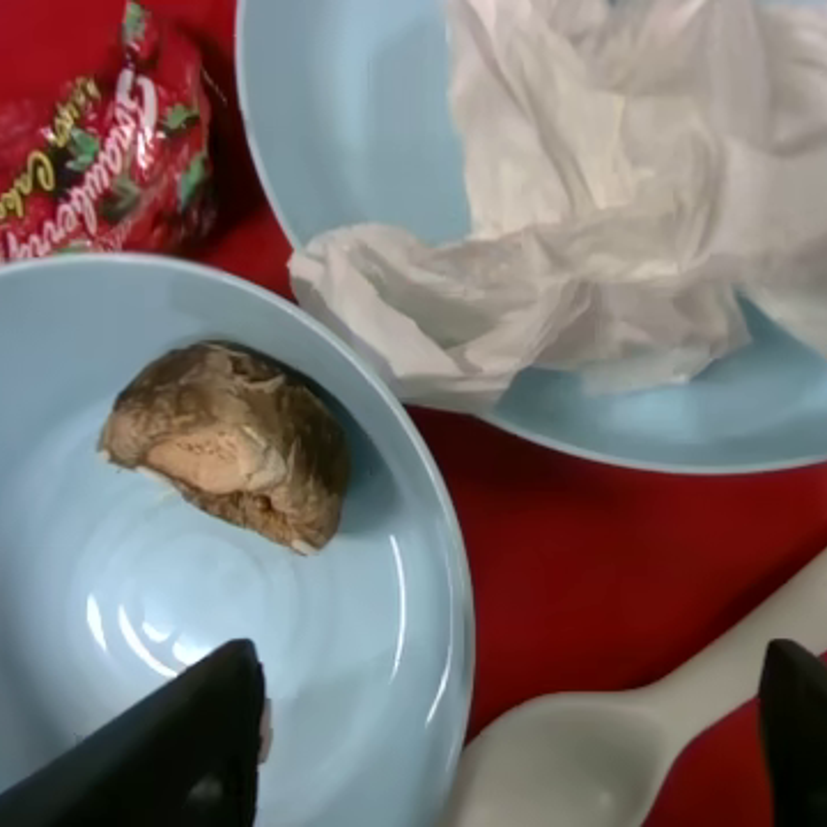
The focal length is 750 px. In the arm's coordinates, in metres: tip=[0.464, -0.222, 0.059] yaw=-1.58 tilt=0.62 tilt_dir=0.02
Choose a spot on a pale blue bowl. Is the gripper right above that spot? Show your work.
Pale blue bowl: pixel (60, 621)
Going straight down, the gripper lands at: (519, 626)
Gap right in the picture: about -0.090 m
Gap up in the picture: about 0.001 m
Picture right, in the arm's axes = (cos(yaw), sin(yaw)) = (cos(-1.58), sin(-1.58)) = (-0.009, -1.000)
Picture up, in the arm's axes = (-sin(yaw), cos(yaw)) = (1.000, -0.009)
Move = gap right * picture right + gap up * picture up = -0.090 * (-0.009, -1.000) + 0.001 * (1.000, -0.009) = (0.002, 0.090) m
Goal = tip + move = (0.464, -0.222) + (0.002, 0.090) = (0.466, -0.132) m
Distance to move = sqrt(0.002^2 + 0.090^2) = 0.090 m
Lined up (within 0.02 m)? 0.090 >= 0.02, so no
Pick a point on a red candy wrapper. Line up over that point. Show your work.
Red candy wrapper: pixel (12, 171)
Going straight down, the gripper lands at: (519, 626)
Gap right in the picture: about -0.108 m
Gap up in the picture: about 0.094 m
Picture right, in the arm's axes = (cos(yaw), sin(yaw)) = (cos(-1.58), sin(-1.58)) = (-0.009, -1.000)
Picture up, in the arm's axes = (-sin(yaw), cos(yaw)) = (1.000, -0.009)
Move = gap right * picture right + gap up * picture up = -0.108 * (-0.009, -1.000) + 0.094 * (1.000, -0.009) = (0.095, 0.107) m
Goal = tip + move = (0.464, -0.222) + (0.095, 0.107) = (0.559, -0.115) m
Distance to move = sqrt(0.095^2 + 0.107^2) = 0.143 m
Lined up before moving (within 0.02 m)? 0.143 >= 0.02, so no
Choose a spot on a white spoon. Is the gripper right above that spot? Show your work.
White spoon: pixel (791, 621)
Going straight down, the gripper lands at: (519, 626)
Gap right in the picture: about 0.055 m
Gap up in the picture: about 0.002 m
Picture right, in the arm's axes = (cos(yaw), sin(yaw)) = (cos(-1.58), sin(-1.58)) = (-0.009, -1.000)
Picture up, in the arm's axes = (-sin(yaw), cos(yaw)) = (1.000, -0.009)
Move = gap right * picture right + gap up * picture up = 0.055 * (-0.009, -1.000) + 0.002 * (1.000, -0.009) = (0.002, -0.055) m
Goal = tip + move = (0.464, -0.222) + (0.002, -0.055) = (0.466, -0.277) m
Distance to move = sqrt(0.002^2 + (-0.055)^2) = 0.055 m
Lined up (within 0.02 m)? 0.055 >= 0.02, so no
